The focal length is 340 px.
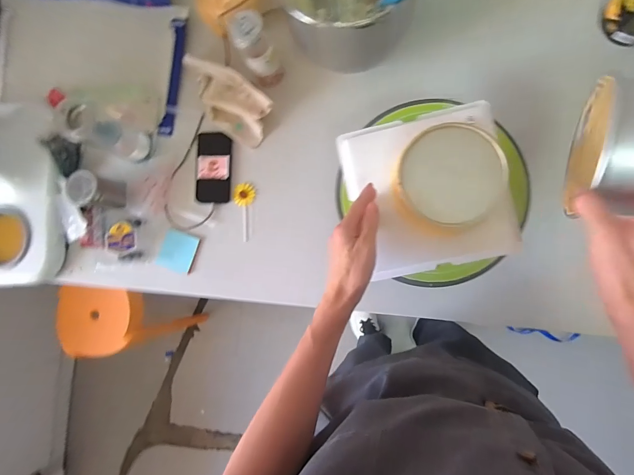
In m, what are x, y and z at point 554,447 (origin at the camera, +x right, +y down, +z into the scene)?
(0.203, 0.178, 0.284)

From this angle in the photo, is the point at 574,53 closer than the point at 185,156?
Yes

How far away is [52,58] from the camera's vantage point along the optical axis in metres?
0.791

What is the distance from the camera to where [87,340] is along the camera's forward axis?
1135 millimetres

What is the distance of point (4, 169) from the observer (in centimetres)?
73.3

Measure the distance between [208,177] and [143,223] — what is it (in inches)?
6.46

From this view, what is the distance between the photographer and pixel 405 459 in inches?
10.38

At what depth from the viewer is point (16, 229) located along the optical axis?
0.809 metres

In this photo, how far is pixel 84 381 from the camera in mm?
1545

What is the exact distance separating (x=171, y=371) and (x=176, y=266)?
0.982m

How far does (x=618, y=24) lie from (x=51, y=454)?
7.320 ft

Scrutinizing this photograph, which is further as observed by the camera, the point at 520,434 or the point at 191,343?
the point at 191,343

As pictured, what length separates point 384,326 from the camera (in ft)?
4.534

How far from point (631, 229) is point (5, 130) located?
1025mm

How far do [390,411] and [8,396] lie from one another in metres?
1.551

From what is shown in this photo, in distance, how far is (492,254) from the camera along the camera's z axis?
0.506 metres

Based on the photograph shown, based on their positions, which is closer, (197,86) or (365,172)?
(365,172)

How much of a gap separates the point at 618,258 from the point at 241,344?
55.91 inches

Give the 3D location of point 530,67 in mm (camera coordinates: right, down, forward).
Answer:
(383, -305, 599)

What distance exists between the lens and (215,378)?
1505 mm

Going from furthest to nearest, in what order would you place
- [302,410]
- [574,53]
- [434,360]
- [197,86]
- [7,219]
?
[7,219], [197,86], [574,53], [434,360], [302,410]

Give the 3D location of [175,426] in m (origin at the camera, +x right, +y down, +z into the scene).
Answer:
(-0.636, 0.855, 1.591)

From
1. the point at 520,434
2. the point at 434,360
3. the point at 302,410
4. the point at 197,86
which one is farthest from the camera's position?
the point at 197,86
